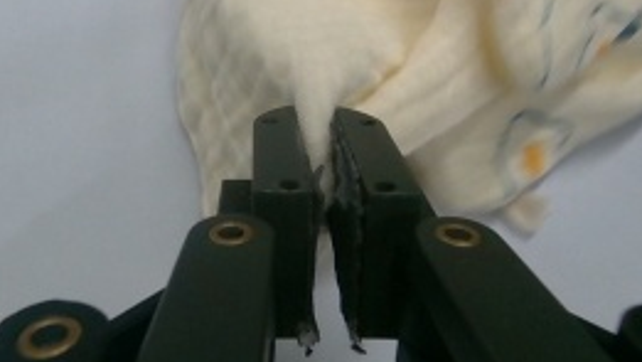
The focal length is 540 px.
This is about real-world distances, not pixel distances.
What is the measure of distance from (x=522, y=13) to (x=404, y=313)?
0.277 ft

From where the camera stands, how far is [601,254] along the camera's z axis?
16.2cm

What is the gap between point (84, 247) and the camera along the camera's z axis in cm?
12.7

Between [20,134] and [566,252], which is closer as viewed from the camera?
[20,134]

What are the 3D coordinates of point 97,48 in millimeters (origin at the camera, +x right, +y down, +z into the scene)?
(-67, -40, 153)

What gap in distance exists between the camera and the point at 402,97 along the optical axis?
0.405ft

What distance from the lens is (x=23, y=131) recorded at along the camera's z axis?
13.6 cm

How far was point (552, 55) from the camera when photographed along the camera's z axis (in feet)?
0.45

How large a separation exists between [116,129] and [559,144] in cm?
12.4

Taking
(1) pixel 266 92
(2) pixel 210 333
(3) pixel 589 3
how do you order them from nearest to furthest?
(2) pixel 210 333 < (1) pixel 266 92 < (3) pixel 589 3

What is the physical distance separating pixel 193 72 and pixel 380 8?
0.06m

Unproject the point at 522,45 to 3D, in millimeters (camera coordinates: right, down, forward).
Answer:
(46, -31, 127)

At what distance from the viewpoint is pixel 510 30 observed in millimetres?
128

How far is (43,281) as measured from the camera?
0.12 meters

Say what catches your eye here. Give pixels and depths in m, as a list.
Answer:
- gathered material (335, 57): 0.122 m

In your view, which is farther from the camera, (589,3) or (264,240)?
(589,3)

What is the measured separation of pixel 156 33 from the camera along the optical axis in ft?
0.53

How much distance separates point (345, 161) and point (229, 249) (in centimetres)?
3.2
